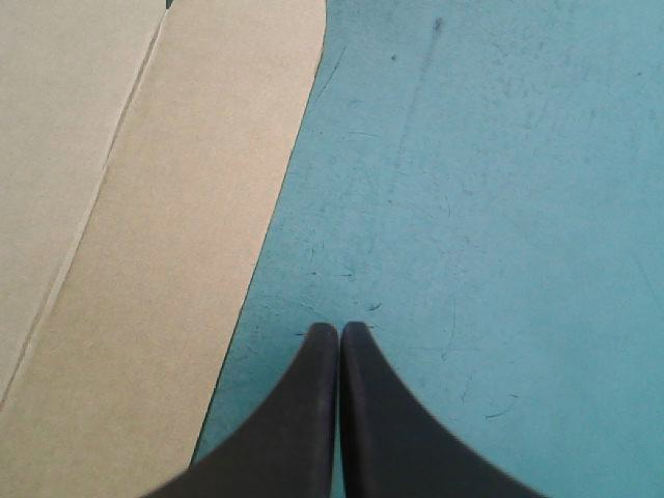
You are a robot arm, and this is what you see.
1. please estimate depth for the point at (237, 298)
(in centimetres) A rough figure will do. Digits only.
28
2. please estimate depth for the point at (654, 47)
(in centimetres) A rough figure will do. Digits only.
33
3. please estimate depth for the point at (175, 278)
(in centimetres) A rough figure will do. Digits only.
28
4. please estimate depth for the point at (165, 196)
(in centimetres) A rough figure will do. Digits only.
29
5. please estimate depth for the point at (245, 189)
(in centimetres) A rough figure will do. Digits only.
30
